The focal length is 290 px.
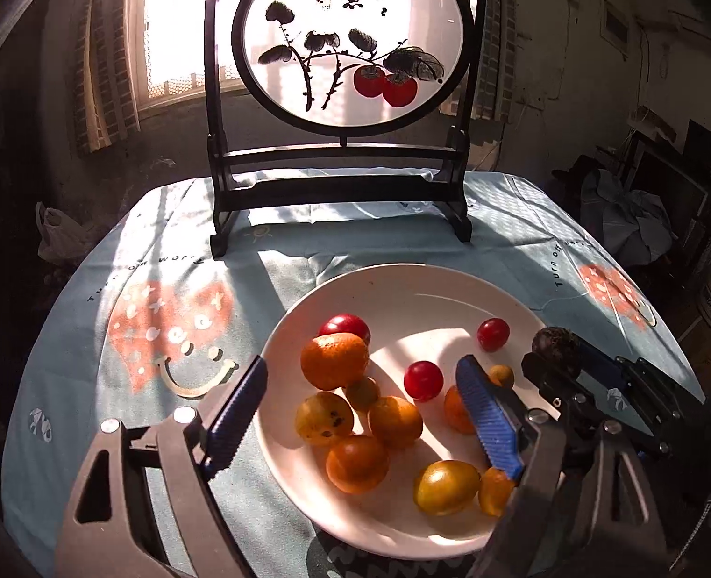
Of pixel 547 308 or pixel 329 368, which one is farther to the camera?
pixel 547 308

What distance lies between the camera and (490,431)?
8.6cm

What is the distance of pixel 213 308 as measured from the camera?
0.884 ft

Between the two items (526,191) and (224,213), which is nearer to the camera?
(224,213)

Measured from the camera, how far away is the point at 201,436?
0.229 ft

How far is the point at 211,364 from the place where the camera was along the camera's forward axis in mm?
225

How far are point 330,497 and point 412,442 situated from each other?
65mm

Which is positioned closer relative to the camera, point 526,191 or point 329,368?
point 329,368

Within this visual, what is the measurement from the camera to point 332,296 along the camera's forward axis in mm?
260

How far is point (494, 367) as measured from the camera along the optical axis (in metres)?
0.20

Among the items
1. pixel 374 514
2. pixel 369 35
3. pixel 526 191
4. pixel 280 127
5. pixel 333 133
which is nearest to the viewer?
pixel 374 514

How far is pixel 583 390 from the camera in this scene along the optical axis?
4.24 inches

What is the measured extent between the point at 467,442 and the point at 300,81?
42.1cm

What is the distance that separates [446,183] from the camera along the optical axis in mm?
408

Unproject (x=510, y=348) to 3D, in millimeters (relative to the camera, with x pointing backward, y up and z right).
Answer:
(-240, -57, 146)

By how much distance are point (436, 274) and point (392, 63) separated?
0.857 feet

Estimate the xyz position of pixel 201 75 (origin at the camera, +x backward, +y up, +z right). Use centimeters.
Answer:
(-65.0, 69.7, -51.6)

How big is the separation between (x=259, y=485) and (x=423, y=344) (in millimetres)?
180

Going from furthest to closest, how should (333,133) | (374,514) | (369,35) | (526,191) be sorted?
(526,191) → (333,133) → (369,35) → (374,514)

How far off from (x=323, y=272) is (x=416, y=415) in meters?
0.19

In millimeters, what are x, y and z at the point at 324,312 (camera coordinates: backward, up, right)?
(-251, -20, -27)

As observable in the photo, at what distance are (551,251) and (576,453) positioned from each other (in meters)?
0.38

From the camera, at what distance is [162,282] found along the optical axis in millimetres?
284
